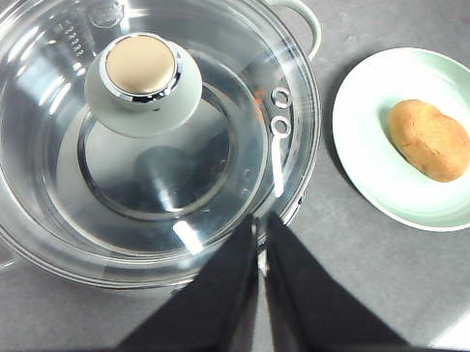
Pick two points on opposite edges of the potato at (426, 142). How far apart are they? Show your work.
True size ≈ 6.0 cm
Endpoints: (411, 163), (445, 116)
Size in pixels = √((445 − 411)² + (163 − 116)²) = 58 px
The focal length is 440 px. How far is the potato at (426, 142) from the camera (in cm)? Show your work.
Depth = focal length × true size / size in pixels = 440 × 6.0 / 58 = 45.5 cm
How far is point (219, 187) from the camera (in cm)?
39.7
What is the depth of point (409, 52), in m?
0.505
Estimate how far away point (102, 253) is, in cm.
28.5
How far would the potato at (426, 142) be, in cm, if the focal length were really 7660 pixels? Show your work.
Depth = focal length × true size / size in pixels = 7660 × 6.0 / 58 = 792.4 cm
